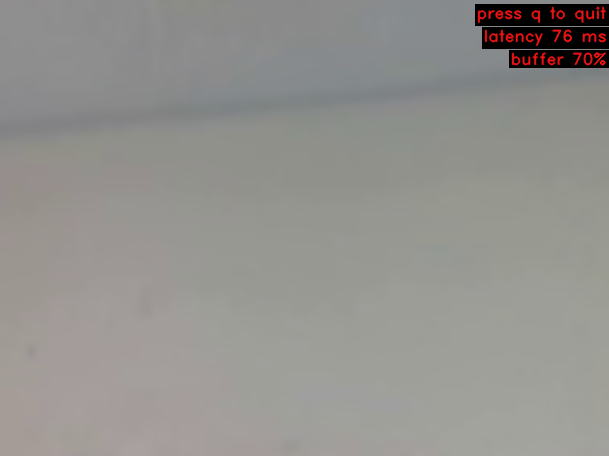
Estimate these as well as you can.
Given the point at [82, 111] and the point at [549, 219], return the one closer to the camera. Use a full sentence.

Of the point at [82, 111] and the point at [549, 219], the shallower in depth is the point at [549, 219].

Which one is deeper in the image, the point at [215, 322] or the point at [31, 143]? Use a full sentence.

Between the point at [31, 143] and the point at [215, 322], the object deeper in the scene is the point at [31, 143].

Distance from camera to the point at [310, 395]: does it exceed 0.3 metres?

yes

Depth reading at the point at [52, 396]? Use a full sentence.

The point at [52, 396] appears at a camera distance of 0.451 metres.

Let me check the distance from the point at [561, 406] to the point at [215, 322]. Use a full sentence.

Going straight from the point at [561, 406] to the point at [215, 322] covers 0.179 metres.

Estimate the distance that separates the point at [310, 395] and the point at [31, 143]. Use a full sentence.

The point at [31, 143] lies at a distance from the point at [310, 395] of about 0.397 metres.

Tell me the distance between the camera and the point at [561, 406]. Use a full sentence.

The estimated depth of the point at [561, 406] from the camera is 0.402 metres.

